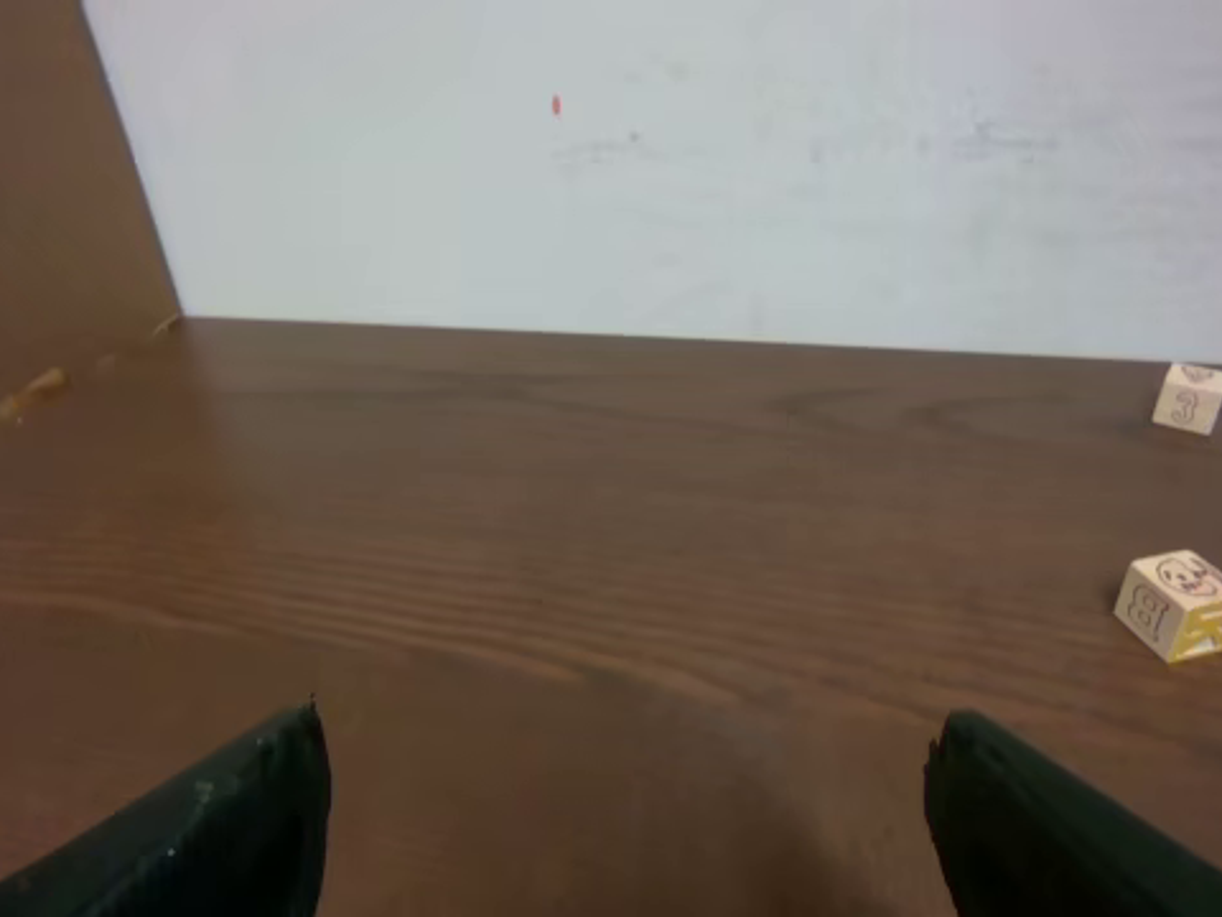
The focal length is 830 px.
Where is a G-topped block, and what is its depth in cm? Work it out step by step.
Location: (1179, 607)
Edge pixels: (1150, 645), (1210, 565)
Size in the image = √((1210 − 1150)² + (645 − 565)²) = 100 px
True size ≈ 4.0 cm
Depth = focal length × true size ÷ size in the image = 830 × 4.0 ÷ 100 = 33.2 cm
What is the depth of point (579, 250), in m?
0.611
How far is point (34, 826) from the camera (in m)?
0.284
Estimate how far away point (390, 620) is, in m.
0.368
